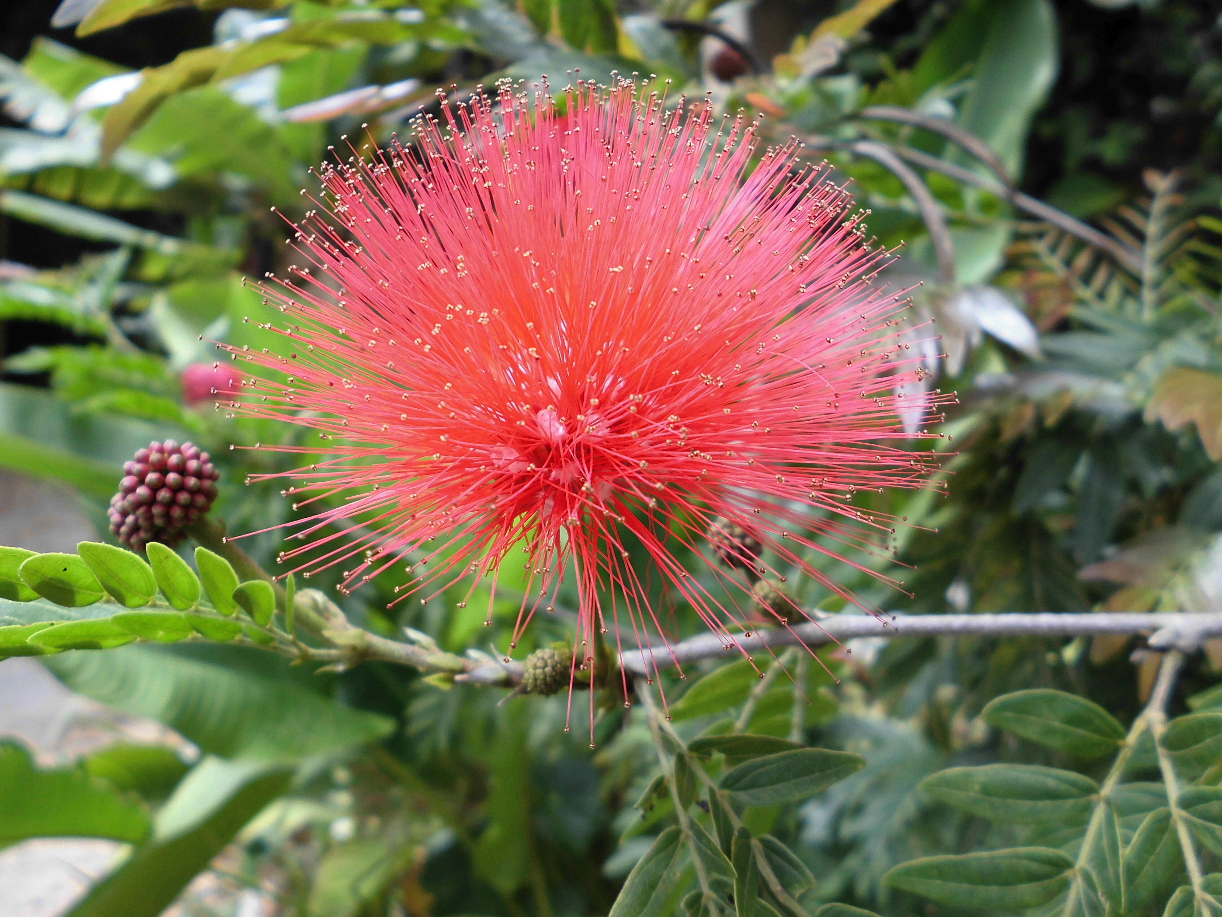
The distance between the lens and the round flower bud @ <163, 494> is 9.3 centimetres.
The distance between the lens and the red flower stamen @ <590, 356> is 9.8 centimetres.
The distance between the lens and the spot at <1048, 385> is 13.4 centimetres.
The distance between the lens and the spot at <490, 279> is 9.7 centimetres.
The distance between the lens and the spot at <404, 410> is 9.8 centimetres.
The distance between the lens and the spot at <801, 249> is 10.0 centimetres.
